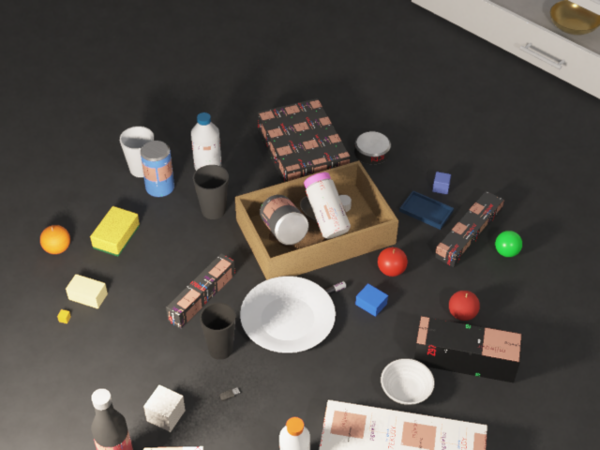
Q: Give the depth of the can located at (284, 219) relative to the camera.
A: Approximately 6.7 feet.
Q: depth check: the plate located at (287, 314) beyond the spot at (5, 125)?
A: No.
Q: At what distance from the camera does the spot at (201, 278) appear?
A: Approximately 6.6 feet.
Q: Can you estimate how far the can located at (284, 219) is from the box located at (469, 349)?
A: Approximately 1.5 feet.
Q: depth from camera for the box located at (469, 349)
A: Approximately 6.1 feet.
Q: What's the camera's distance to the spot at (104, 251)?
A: Approximately 7.0 feet.
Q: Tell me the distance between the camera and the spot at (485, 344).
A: Approximately 6.2 feet.
